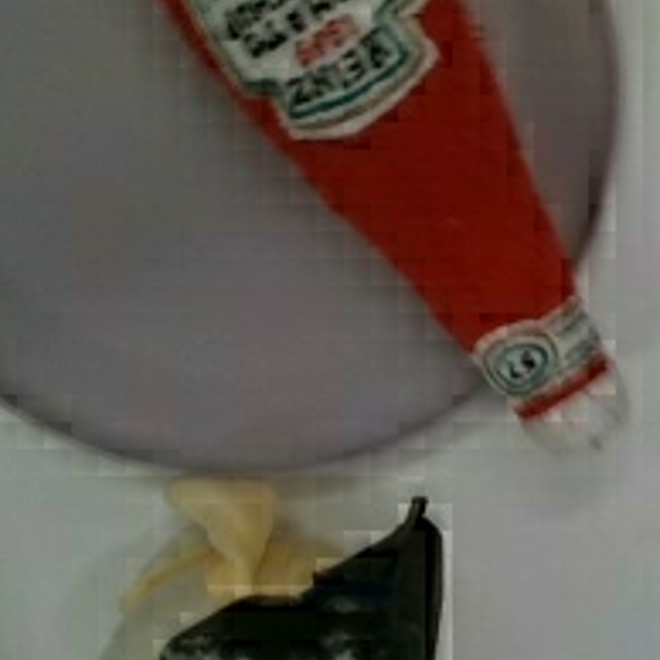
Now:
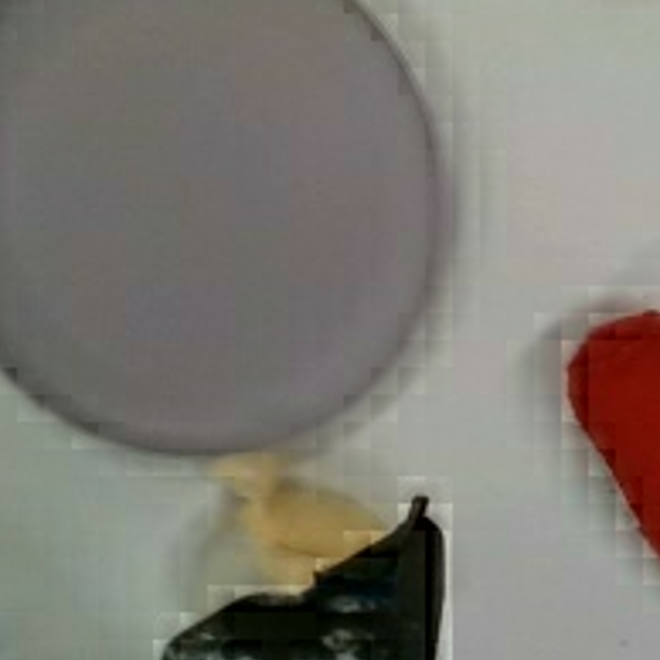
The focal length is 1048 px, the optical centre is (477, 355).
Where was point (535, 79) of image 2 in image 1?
out of view
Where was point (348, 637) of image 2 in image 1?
on the gripper
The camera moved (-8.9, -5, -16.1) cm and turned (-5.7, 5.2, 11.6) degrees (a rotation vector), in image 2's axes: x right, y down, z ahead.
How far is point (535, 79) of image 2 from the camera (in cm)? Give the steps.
Same point in image 1: out of view, so can't triangulate
Depth: about 47.0 cm
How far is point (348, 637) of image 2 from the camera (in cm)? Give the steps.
Same point in image 1: it moves with the camera, so can't triangulate
Depth: about 11.5 cm
